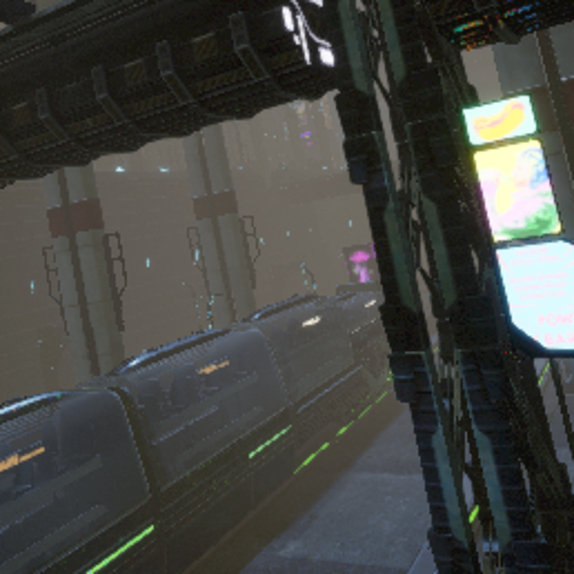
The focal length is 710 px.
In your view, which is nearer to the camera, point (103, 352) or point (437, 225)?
point (437, 225)

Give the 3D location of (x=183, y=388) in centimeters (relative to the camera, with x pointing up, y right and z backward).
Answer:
(-281, -311, -2103)

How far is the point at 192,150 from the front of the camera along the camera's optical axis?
34.2m

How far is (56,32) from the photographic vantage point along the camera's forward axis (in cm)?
1156

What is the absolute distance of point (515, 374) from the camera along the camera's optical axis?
1252 cm

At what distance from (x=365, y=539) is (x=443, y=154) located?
51.3 feet

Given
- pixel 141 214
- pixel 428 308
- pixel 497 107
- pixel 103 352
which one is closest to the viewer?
pixel 497 107

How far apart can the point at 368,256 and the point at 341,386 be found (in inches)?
833

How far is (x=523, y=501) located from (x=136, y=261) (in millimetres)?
40644

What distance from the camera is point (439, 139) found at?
31.9 feet

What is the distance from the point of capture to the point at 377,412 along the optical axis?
36024mm

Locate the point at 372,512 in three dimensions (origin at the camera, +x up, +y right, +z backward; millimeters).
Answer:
(-6720, 2284, -24540)

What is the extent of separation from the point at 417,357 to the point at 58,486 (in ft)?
29.8

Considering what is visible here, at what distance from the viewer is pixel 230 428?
22366 millimetres

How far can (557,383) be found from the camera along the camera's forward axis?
46.0 ft

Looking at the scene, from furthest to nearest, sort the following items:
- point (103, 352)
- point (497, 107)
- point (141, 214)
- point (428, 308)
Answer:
point (428, 308) → point (141, 214) → point (103, 352) → point (497, 107)

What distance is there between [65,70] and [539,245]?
771 centimetres

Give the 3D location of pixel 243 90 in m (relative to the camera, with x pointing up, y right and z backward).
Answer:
(3.13, -0.70, -11.06)

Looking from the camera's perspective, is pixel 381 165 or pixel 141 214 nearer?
pixel 381 165

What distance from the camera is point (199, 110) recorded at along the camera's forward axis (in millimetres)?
11407

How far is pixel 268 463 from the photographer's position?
23.9 m

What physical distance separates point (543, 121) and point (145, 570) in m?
14.2
